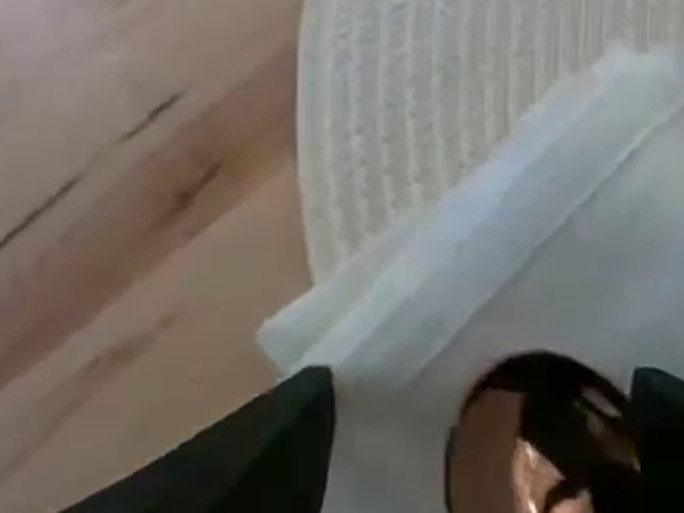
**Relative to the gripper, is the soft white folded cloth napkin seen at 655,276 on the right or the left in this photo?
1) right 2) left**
1)

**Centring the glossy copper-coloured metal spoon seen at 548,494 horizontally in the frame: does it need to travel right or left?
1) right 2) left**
2)

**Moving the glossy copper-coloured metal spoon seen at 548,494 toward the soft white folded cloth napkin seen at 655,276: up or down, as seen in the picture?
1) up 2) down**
1)

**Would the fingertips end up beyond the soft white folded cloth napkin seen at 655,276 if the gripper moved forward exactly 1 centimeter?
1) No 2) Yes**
1)

